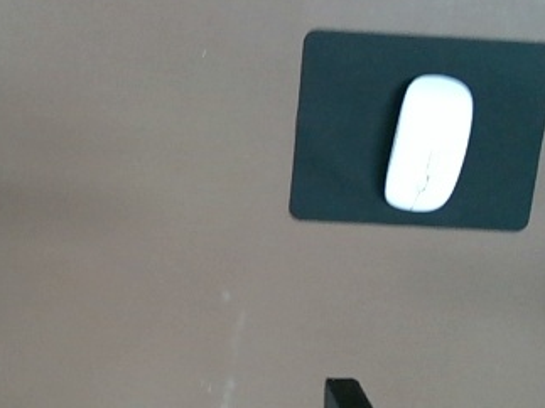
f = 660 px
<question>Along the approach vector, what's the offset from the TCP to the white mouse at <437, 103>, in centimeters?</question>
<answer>36.7 centimeters along the approach axis.</answer>
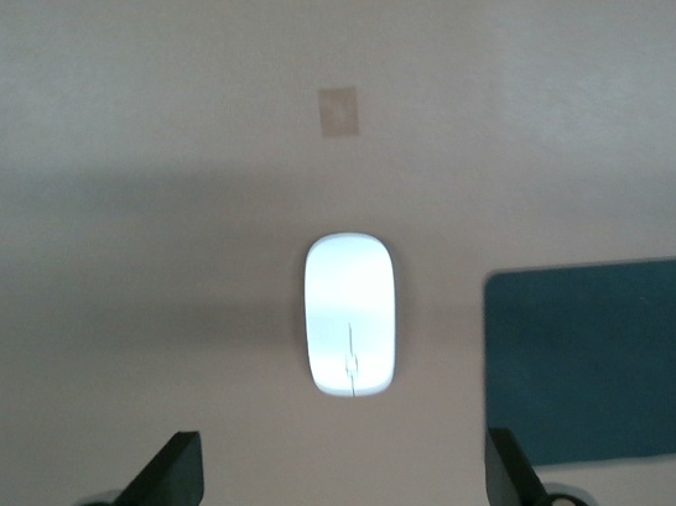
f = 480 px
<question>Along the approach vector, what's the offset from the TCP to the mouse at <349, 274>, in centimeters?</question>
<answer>15.9 centimeters along the approach axis.</answer>
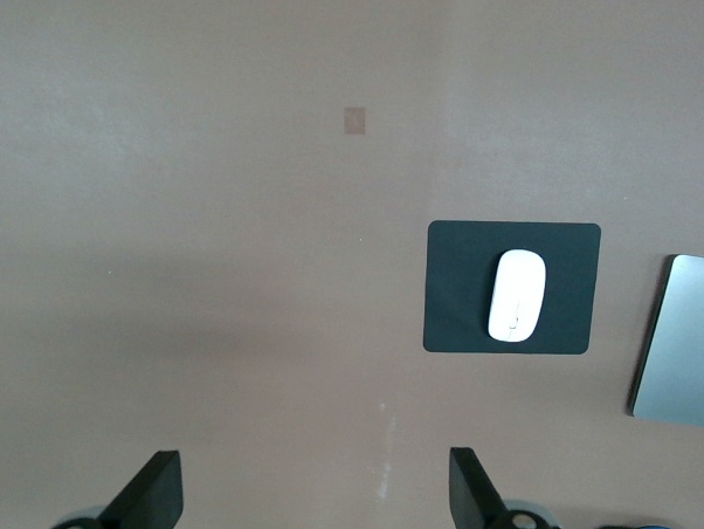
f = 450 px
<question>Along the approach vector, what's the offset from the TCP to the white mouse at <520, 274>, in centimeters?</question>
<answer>37.3 centimeters along the approach axis.</answer>
